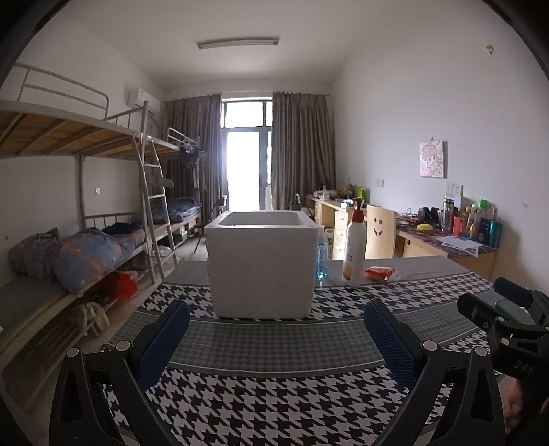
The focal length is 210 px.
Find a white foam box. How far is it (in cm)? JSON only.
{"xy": [261, 254], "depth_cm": 30.7}
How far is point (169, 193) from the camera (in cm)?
360.2
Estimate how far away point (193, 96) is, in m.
3.166
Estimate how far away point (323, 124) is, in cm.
349.0
